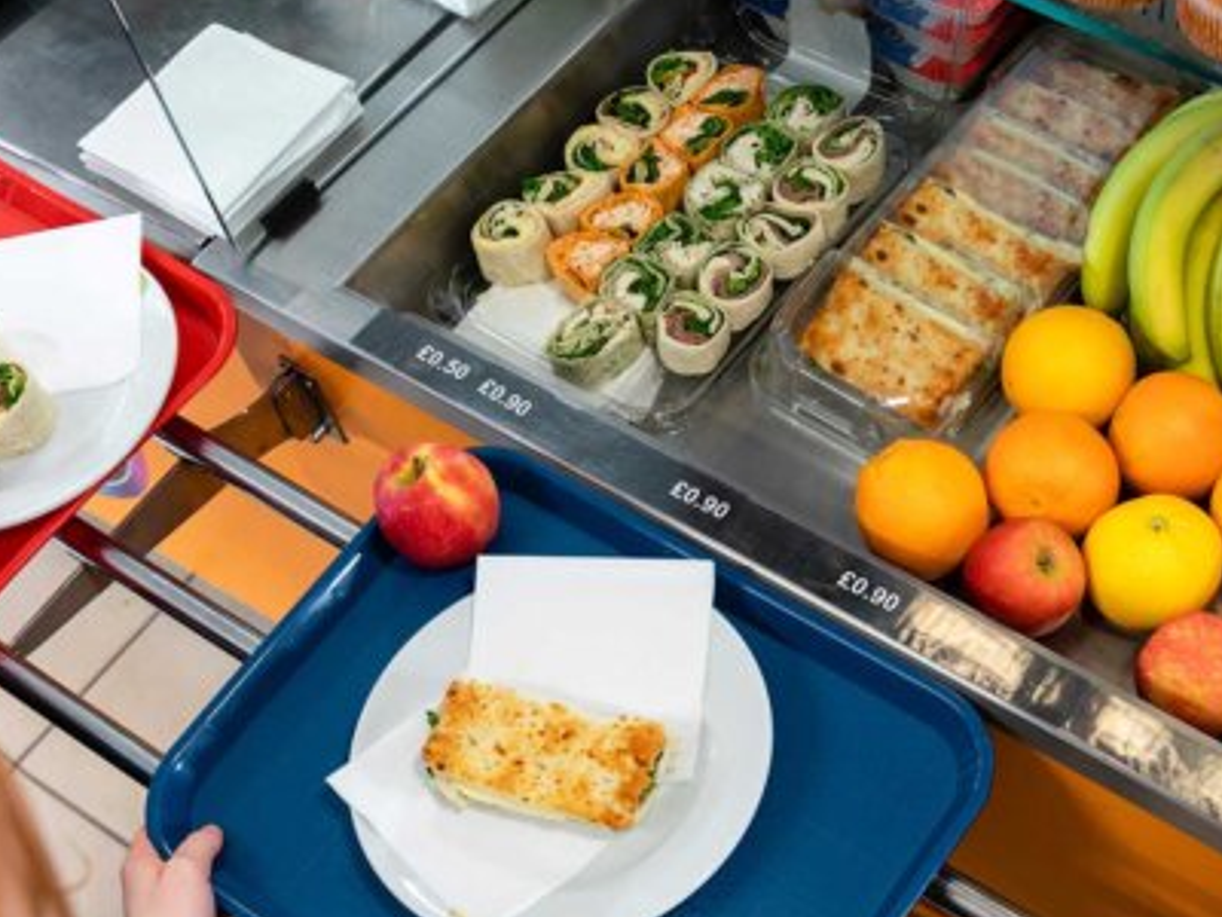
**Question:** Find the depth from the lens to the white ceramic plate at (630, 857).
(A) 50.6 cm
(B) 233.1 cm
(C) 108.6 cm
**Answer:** C

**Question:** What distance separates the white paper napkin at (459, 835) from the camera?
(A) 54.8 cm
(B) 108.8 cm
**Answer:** B

